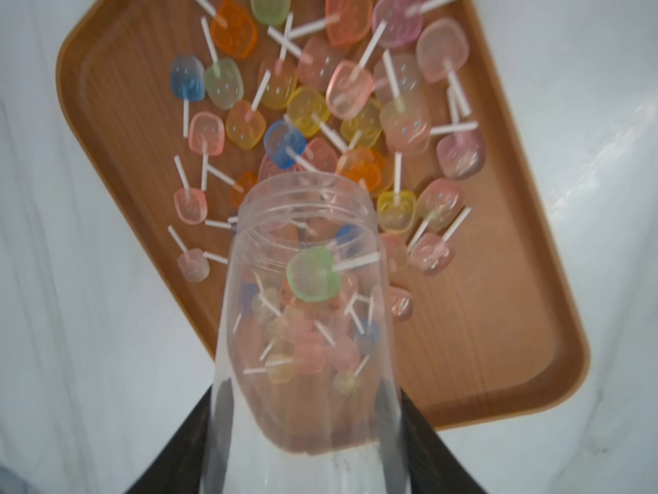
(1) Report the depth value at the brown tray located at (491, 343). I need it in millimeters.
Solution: 180 mm
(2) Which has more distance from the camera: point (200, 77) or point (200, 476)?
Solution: point (200, 77)
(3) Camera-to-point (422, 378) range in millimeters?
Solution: 195 mm
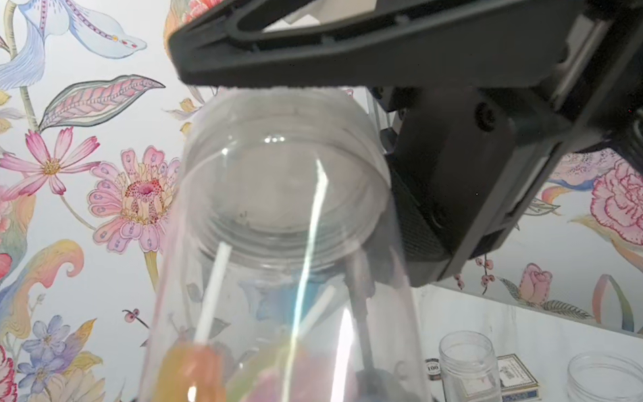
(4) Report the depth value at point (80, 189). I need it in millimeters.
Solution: 542 mm
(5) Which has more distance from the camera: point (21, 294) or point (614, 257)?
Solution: point (614, 257)
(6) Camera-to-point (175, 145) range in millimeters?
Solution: 627 mm
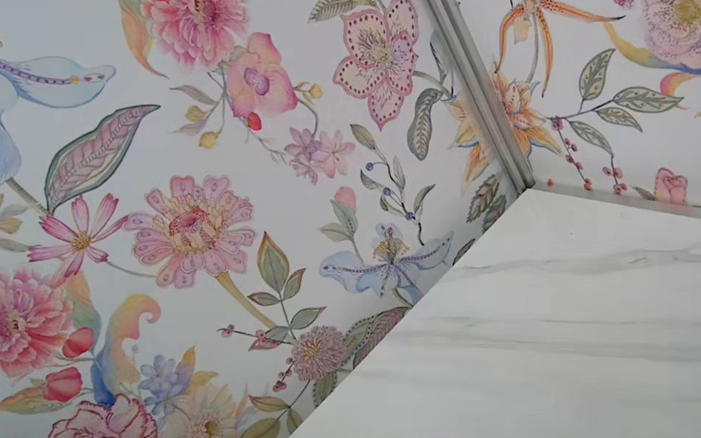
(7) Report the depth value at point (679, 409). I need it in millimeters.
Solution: 393 mm
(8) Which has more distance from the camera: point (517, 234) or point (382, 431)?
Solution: point (517, 234)
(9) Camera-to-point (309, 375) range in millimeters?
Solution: 786 mm
